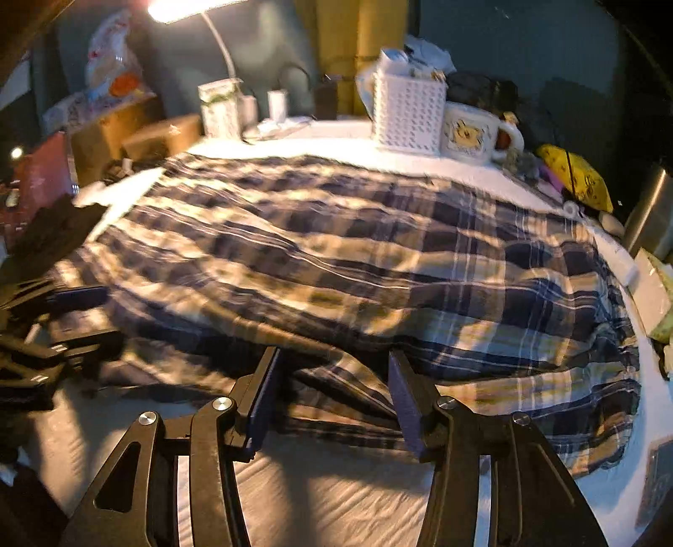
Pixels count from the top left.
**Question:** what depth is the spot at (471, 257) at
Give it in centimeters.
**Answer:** Close to 12.4cm.

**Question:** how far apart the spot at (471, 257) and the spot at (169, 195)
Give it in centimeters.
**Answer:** About 28.7cm, straight-line.

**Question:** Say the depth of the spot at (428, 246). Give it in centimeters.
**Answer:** Approximately 13.4cm.

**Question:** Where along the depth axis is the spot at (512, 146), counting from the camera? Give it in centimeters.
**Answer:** About 28.5cm from the camera.

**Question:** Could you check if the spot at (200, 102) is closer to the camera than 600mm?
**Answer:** yes

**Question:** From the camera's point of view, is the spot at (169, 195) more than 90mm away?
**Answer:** yes

